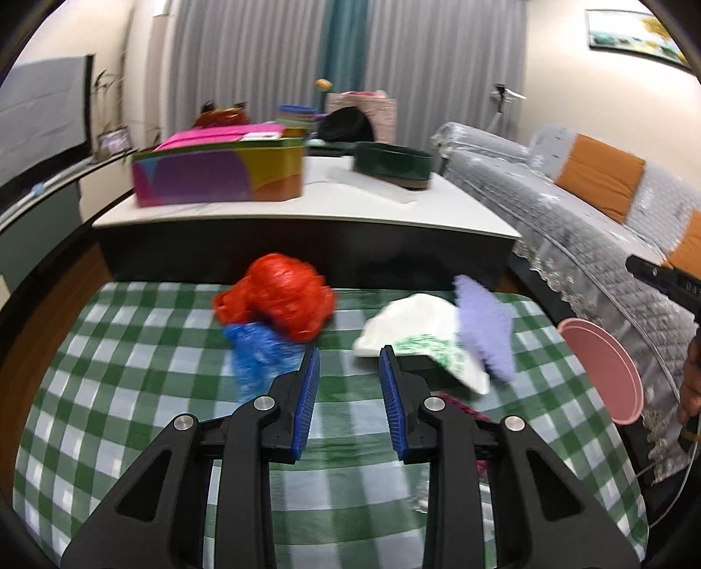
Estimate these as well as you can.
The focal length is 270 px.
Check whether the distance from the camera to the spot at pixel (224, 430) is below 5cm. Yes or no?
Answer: no
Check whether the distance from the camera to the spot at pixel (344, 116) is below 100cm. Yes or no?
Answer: yes
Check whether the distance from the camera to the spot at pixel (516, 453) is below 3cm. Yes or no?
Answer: no
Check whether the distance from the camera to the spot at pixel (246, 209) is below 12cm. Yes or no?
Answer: no
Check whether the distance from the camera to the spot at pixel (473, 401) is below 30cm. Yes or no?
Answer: yes
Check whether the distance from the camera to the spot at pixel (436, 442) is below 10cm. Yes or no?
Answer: yes
